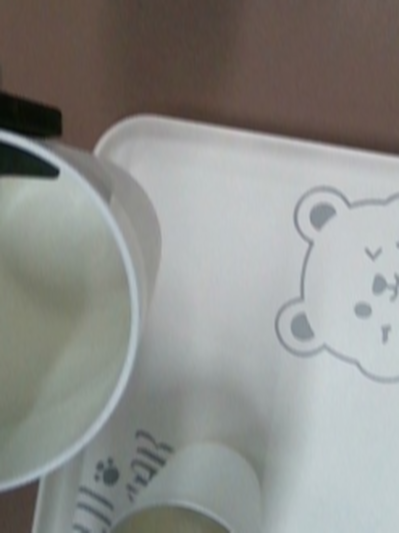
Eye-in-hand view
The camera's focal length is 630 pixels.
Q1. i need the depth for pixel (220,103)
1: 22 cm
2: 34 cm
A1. 2

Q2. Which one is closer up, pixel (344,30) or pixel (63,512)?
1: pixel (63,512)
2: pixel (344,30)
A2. 2

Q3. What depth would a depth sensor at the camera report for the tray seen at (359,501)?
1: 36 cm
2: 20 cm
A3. 1

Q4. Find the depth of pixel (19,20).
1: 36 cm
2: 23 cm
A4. 1

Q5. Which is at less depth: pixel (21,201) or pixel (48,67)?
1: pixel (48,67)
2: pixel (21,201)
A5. 2

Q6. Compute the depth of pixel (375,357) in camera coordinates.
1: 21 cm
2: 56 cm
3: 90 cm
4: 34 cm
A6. 4

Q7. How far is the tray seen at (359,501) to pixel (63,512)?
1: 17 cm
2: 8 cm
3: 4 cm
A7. 1

